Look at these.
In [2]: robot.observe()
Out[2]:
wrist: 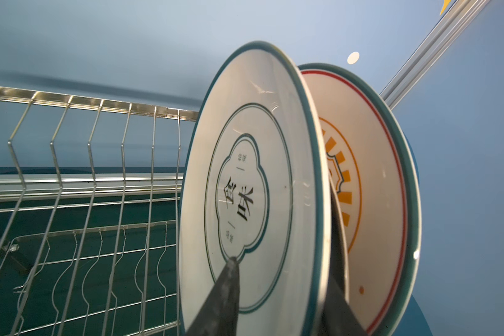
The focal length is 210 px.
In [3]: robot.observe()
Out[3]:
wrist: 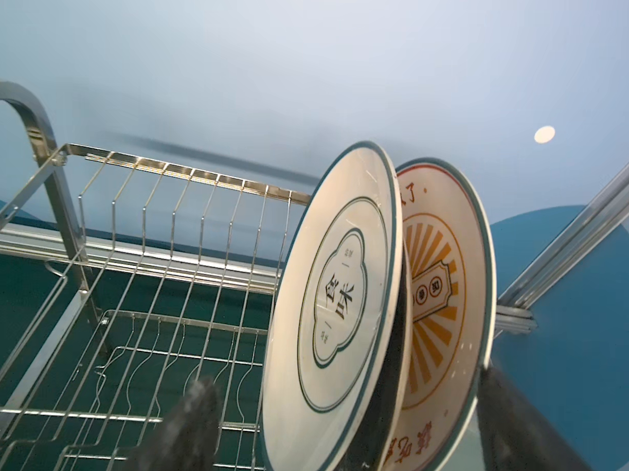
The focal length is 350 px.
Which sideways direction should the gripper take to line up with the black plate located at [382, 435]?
right
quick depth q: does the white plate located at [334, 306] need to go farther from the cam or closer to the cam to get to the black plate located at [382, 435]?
closer
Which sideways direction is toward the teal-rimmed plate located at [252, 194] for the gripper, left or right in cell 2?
left
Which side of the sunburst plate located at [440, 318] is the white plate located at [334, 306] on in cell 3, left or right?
left
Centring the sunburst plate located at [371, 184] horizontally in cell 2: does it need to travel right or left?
left
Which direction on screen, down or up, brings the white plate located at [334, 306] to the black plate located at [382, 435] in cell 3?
down
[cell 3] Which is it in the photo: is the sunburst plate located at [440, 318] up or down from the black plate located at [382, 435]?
up
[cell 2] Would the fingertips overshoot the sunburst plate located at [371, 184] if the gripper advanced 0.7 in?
No.
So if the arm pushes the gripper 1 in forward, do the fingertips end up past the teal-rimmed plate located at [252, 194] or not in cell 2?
No.
